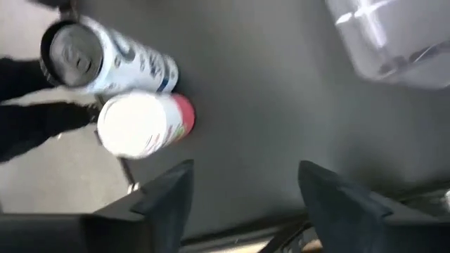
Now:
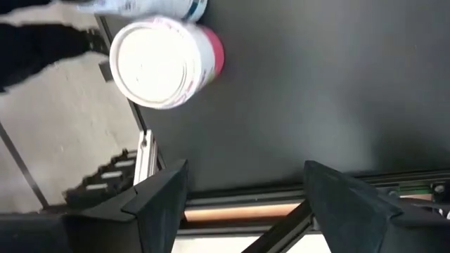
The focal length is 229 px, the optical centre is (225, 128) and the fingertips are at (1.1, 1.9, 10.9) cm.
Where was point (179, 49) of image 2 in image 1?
[149, 112]
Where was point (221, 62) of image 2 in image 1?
[191, 119]
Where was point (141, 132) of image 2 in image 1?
[130, 185]
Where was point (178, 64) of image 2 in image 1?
[149, 123]
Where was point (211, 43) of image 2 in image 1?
[180, 106]
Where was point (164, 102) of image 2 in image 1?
[139, 152]
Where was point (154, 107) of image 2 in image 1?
[133, 158]
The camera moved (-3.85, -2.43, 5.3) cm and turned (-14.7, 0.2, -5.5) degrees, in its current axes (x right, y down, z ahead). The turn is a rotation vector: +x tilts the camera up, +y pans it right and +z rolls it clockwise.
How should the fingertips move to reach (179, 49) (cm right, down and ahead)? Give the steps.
Match in image 1: (149, 112)
Lens distortion: small
With the camera's turn undone = (149, 112) rotated by (14.7, -0.2, 5.5) degrees = (149, 43)
Disparity in x = 149 - 179 = -30 px
Pixels from centre = 149 - 225 = -76 px
Depth = (focal length * move right - pixels from centre * move ahead) / disparity = (229 * (-3.85) - (-76) * 5.3) / (-30) = (-881.65 - (-402.8)) / (-30) = -478.85 / (-30) = 16.0 cm
Right of the camera = (x - centre x) * depth / focal length = (179 - 225) * 16.0 / 229 = -3.2 cm
Down from the camera = (y - centre y) * depth / focal length = (49 - 128) * 16.0 / 229 = -5.5 cm
From the fingertips = (right, down, depth) - fingertips = (-3.2, -5.5, 16.0) - (1.1, 1.9, 10.9) = (-4.3, -7.4, 5.1) cm
Between the fingers? no
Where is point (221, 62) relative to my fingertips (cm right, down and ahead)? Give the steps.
Match in image 1: (191, 119)
Lens distortion: small
With the camera's turn undone = (191, 119) rotated by (14.7, -0.2, 5.5) degrees = (193, 55)
Disparity in x = 193 - 221 = -28 px
Pixels from centre = 193 - 225 = -32 px
Depth = (focal length * move right - pixels from centre * move ahead) / disparity = (229 * (-3.85) - (-32) * 5.3) / (-28) = (-881.65 - (-169.6)) / (-28) = -712.05 / (-28) = 25.4 cm
Right of the camera = (x - centre x) * depth / focal length = (221 - 225) * 25.4 / 229 = -0.4 cm
Down from the camera = (y - centre y) * depth / focal length = (62 - 128) * 25.4 / 229 = -7.3 cm
From the fingertips = (right, down, depth) - fingertips = (-0.4, -7.3, 25.4) - (1.1, 1.9, 10.9) = (-1.5, -9.2, 14.5) cm
Between the fingers? no
